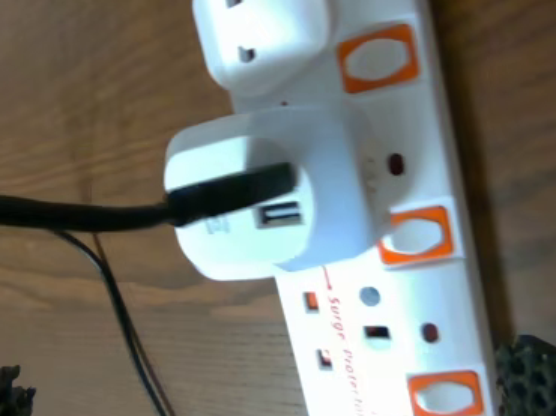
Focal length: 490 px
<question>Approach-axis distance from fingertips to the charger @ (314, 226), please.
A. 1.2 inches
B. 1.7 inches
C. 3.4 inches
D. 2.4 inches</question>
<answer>B. 1.7 inches</answer>
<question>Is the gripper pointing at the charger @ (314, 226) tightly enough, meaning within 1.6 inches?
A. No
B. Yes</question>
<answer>B. Yes</answer>
